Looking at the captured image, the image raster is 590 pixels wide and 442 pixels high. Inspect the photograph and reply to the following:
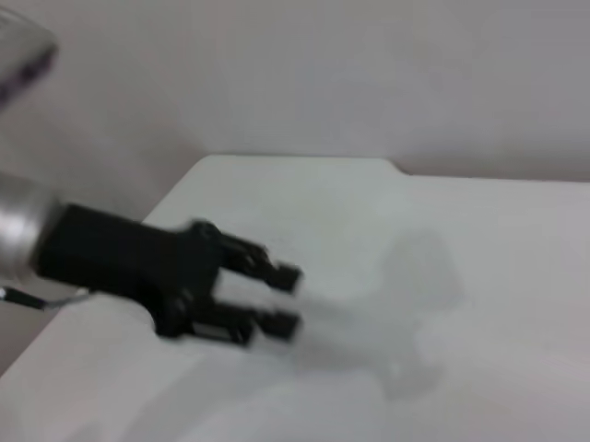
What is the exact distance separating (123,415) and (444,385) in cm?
31.2

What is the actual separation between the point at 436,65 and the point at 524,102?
0.245ft

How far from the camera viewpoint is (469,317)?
39.0 cm

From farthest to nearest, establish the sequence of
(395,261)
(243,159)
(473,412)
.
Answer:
(243,159) > (395,261) > (473,412)

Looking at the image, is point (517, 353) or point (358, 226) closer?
point (517, 353)

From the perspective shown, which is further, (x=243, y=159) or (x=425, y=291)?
(x=243, y=159)

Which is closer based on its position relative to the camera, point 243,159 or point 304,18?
point 304,18

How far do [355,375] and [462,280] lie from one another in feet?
0.347

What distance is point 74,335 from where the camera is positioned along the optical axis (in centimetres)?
68.5

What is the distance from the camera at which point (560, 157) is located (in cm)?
45.9

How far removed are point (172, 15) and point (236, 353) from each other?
1.225 ft

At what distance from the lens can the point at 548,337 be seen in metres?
0.349

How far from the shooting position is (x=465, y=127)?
0.491 m

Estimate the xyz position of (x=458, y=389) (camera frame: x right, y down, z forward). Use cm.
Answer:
(10.0, 10.7, 35.7)

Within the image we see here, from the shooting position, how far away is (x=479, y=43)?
421mm

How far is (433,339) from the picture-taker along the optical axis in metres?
0.393

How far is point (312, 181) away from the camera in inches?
24.87

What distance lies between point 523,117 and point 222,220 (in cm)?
37.0

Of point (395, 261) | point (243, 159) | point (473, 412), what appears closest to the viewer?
point (473, 412)

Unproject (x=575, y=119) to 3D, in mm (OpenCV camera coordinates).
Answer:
(207, -78, 425)

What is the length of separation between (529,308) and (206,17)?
1.399ft

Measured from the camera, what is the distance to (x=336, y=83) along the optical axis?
21.38 inches

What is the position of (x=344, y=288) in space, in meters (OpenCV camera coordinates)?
(0.037, 0.057, 0.479)
